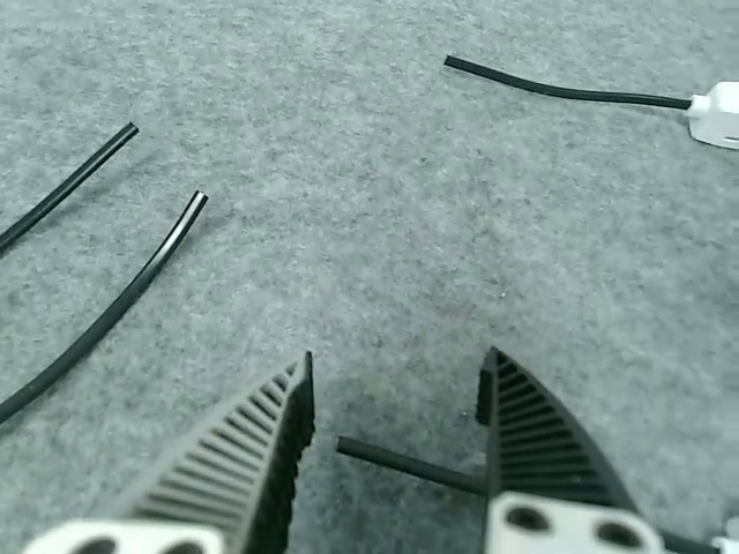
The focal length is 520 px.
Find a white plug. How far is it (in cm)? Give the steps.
Pixel: (711, 112)
Edges: (713, 89), (713, 143)
Apparent size = 143 - 89 = 54 px
True size ≈ 2.4 cm
Distance = focal length × true size / apparent size = 520 × 2.4 / 54 = 23.1 cm
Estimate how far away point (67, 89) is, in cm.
19.4
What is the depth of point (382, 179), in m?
0.191
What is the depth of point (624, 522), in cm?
7.3
